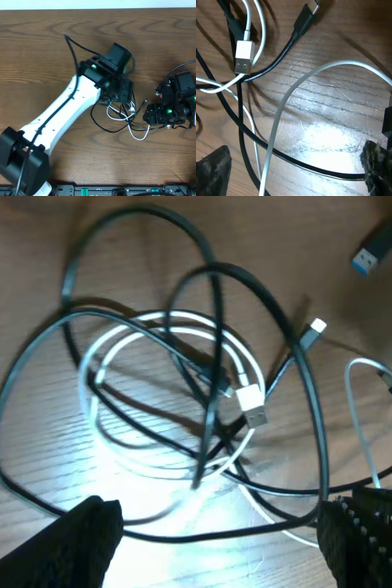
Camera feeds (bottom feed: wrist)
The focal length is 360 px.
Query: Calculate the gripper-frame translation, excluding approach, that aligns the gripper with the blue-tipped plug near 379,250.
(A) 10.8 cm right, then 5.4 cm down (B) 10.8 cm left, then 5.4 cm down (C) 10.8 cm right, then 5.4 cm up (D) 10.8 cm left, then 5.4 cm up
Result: (C) 10.8 cm right, then 5.4 cm up
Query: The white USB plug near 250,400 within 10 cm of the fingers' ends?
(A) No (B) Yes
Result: (A) No
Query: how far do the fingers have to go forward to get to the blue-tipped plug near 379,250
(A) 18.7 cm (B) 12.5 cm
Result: (A) 18.7 cm
